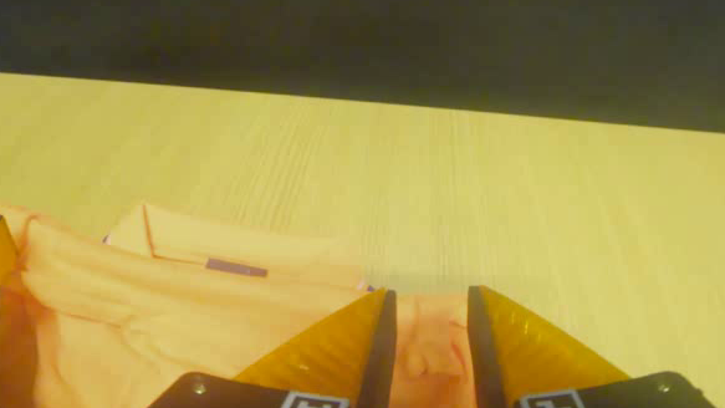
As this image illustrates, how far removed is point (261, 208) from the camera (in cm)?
26.9

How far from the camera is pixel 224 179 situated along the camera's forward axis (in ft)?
0.931

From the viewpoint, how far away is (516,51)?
314 millimetres

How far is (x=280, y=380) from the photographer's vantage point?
91 mm

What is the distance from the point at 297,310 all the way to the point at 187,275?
0.068 m

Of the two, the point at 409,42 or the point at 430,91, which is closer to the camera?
the point at 409,42

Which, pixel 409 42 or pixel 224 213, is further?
pixel 409 42

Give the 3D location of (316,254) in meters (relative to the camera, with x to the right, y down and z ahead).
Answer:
(-0.028, 0.035, 0.240)

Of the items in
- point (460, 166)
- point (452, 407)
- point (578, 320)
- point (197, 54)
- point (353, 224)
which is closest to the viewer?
point (452, 407)

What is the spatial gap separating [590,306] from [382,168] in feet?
0.605

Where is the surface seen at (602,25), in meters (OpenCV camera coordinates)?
(0.216, -0.177, 0.277)

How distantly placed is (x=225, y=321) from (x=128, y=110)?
264 millimetres

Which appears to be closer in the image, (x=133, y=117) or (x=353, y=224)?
(x=353, y=224)

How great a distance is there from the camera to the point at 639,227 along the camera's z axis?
253 millimetres

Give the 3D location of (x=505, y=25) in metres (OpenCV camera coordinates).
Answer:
(0.122, -0.174, 0.296)

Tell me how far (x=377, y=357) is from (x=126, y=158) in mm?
286

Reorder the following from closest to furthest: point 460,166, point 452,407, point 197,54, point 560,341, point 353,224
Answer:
point 560,341, point 452,407, point 353,224, point 460,166, point 197,54

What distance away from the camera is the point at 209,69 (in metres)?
0.367

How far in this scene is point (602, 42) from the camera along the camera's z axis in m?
0.291

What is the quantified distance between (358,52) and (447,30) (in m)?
0.084

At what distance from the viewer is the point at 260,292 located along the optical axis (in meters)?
0.212

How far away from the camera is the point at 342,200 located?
0.907 feet

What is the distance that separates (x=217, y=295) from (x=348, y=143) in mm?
170
